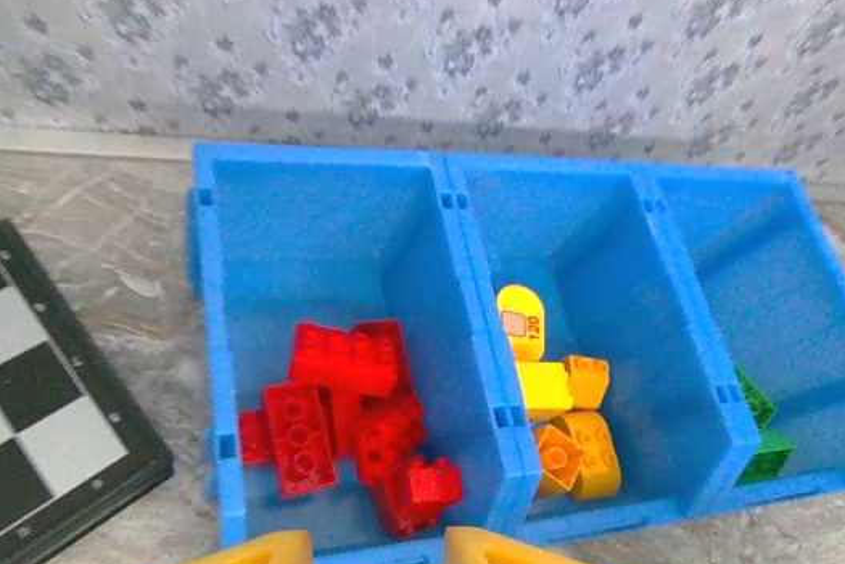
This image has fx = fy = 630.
**Question:** Quick question, how long is the red studded plastic brick @ (300,431) in cm? Format: JSON
**Answer:** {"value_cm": 6.6}

**Question:** Which object, the block @ (589,373) or the red lego @ (388,431), has more distance to the camera? Format: JSON
**Answer:** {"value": "block"}

**Question:** How wide is the red studded plastic brick @ (300,431) from the gripper's point of view in cm? Format: JSON
**Answer:** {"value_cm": 3.3}

**Question:** How far would I have to move to get from the red studded plastic brick @ (300,431) to the red lego @ (388,431) in a straight line in cm? Format: JSON
**Answer:** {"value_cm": 5.2}

**Question:** Depth reading at the red studded plastic brick @ (300,431) in cm? Format: JSON
**Answer:** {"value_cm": 37.4}

